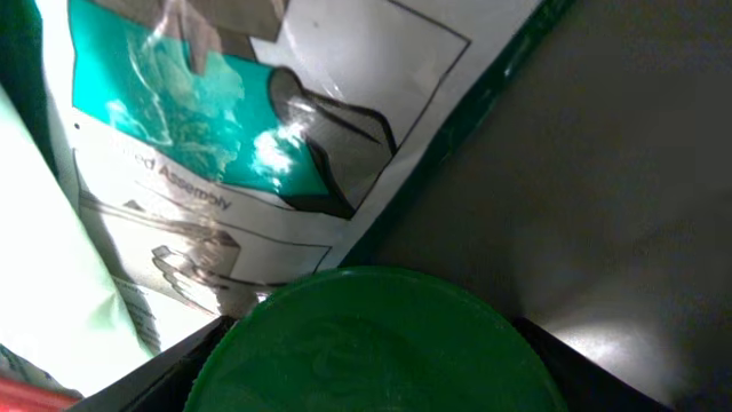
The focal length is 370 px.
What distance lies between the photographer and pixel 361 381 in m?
0.067

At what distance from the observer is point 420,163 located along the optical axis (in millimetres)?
63

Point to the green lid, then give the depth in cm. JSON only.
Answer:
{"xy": [378, 332], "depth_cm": 7.0}

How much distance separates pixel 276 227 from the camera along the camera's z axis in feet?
0.233

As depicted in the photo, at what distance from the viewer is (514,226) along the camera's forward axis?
0.232ft

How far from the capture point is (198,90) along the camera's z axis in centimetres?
5.4

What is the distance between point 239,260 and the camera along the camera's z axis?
0.078m

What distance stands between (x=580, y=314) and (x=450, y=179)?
0.047 metres

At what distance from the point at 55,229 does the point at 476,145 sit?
0.079 m

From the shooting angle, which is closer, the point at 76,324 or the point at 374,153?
the point at 374,153

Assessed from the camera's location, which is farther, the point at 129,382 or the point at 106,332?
the point at 106,332

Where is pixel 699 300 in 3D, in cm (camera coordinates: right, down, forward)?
(6.8, 1.9, 7.5)

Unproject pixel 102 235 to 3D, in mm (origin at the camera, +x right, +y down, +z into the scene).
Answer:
(-56, 6, 78)

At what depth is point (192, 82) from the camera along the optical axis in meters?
0.053

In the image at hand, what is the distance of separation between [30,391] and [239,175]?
91 mm

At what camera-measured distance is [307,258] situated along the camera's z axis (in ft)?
0.254

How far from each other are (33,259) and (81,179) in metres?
0.019
